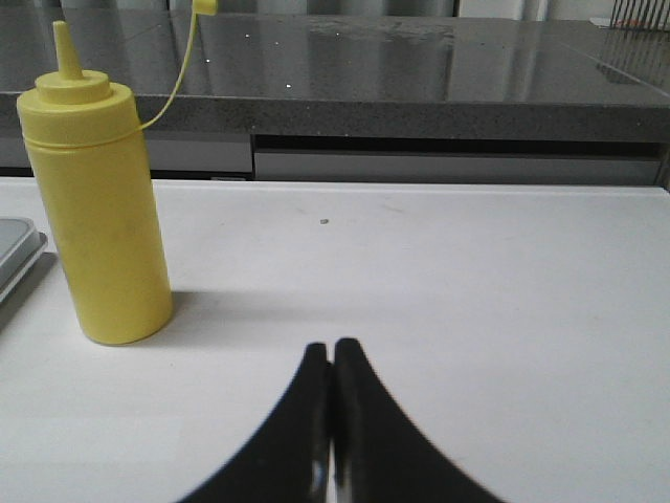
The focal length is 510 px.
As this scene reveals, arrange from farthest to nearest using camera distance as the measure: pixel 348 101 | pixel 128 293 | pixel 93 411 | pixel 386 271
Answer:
pixel 348 101, pixel 386 271, pixel 128 293, pixel 93 411

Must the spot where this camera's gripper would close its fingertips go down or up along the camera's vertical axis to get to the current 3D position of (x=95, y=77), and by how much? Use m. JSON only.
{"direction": "up", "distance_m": 0.123}

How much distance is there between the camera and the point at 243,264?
0.439 metres

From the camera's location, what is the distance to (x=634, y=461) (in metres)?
0.279

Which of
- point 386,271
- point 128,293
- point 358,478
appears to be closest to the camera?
point 358,478

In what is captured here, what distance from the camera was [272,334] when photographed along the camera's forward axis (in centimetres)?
36.3

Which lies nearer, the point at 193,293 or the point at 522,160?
the point at 193,293

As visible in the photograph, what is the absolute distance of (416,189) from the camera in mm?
571

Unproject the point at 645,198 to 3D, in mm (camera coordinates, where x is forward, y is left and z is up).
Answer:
(554, -334, 43)

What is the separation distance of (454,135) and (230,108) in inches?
9.31

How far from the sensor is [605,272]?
17.14 inches

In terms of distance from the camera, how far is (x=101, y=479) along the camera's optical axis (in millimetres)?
266

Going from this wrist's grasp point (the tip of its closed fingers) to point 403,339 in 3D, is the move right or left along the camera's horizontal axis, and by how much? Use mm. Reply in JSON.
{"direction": "right", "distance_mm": 47}

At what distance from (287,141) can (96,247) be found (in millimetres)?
310

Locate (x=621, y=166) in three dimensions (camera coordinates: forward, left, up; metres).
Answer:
(0.576, -0.321, 0.081)

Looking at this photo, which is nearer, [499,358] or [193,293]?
[499,358]

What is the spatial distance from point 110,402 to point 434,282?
0.822ft

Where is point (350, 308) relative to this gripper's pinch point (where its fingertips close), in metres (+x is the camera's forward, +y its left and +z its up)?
(0.274, -0.011, -0.020)

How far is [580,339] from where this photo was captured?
1.193 feet

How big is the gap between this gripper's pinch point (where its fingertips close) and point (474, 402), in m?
0.223

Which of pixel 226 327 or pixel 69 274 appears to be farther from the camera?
pixel 226 327

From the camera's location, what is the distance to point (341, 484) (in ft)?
0.311

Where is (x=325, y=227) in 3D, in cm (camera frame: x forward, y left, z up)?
(49.5, 0.7, 1.1)

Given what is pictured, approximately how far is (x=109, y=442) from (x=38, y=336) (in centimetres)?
11.5

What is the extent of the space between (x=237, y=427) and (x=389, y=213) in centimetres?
28.5

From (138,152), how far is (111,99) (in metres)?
0.033

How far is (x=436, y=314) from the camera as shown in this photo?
0.385 metres
